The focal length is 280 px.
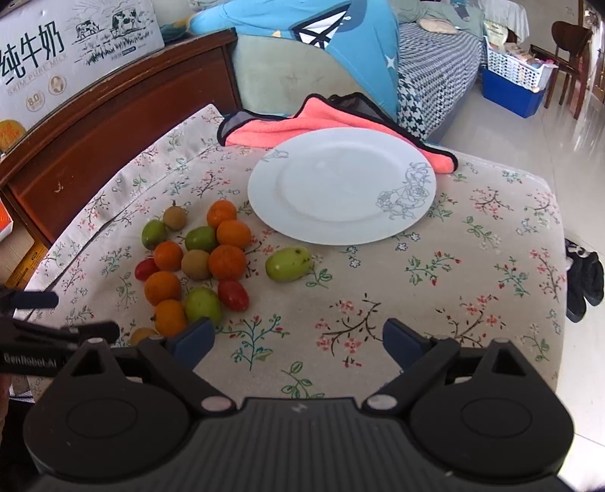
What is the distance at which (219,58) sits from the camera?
0.420m

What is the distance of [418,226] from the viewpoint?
0.255 m

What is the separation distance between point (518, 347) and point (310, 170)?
0.284 m

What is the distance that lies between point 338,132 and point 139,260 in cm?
29.5

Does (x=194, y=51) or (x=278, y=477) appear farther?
(x=194, y=51)

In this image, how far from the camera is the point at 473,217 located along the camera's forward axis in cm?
25.3

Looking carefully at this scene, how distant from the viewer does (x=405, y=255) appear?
0.773 ft

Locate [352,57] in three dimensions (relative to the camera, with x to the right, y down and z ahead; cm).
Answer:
(7.8, -28.6, 32.9)

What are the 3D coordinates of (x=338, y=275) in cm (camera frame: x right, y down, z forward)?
(3.3, 1.7, 22.9)

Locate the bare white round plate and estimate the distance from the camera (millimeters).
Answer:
(340, 186), 296 millimeters

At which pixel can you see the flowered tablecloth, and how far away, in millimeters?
(473,265), 218 millimeters

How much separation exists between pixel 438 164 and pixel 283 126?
0.707 feet

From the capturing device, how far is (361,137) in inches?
13.31

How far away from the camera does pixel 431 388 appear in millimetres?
64

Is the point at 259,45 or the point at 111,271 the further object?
the point at 259,45

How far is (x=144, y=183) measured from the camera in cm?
37.4

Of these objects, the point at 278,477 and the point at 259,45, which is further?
the point at 259,45

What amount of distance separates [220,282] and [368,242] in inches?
4.98

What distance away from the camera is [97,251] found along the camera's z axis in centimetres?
30.1
